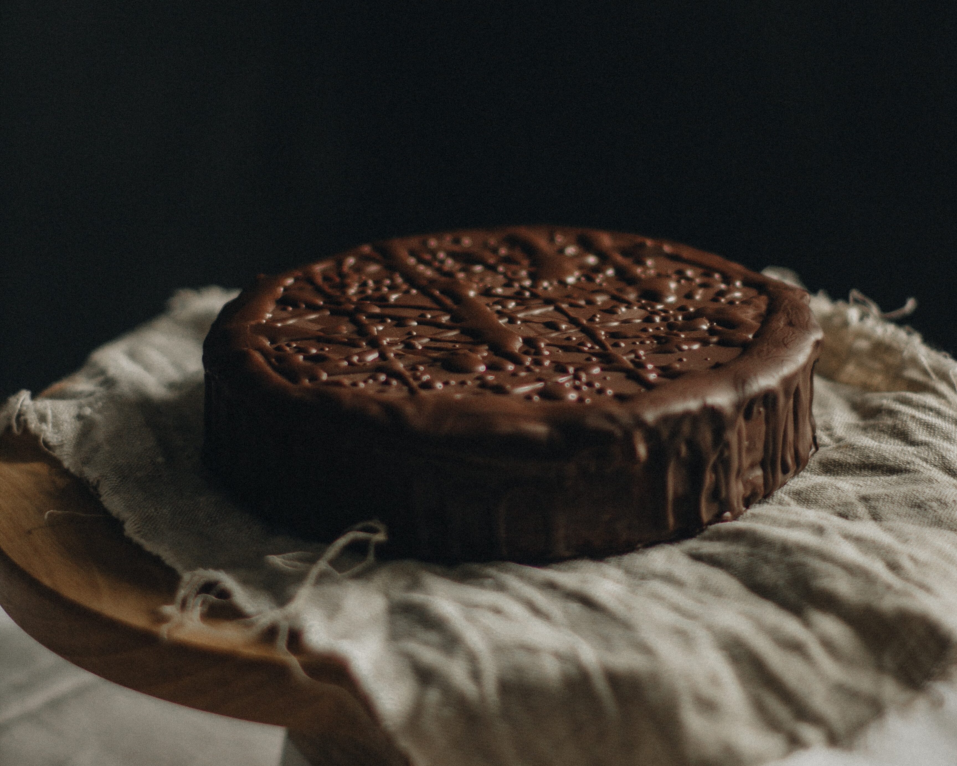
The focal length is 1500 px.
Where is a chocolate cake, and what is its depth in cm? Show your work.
Position in the image: (510, 393)
Endpoints: (209, 398), (812, 384)
Apparent size = √((812 − 209)² + (398 − 384)²) = 603 px
Actual size ≈ 19.8 cm
Depth = focal length × actual size ÷ apparent size = 1500 × 19.8 ÷ 603 = 49.3 cm
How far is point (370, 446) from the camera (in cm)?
46.6
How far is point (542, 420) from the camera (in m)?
0.460
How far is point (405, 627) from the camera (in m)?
0.444
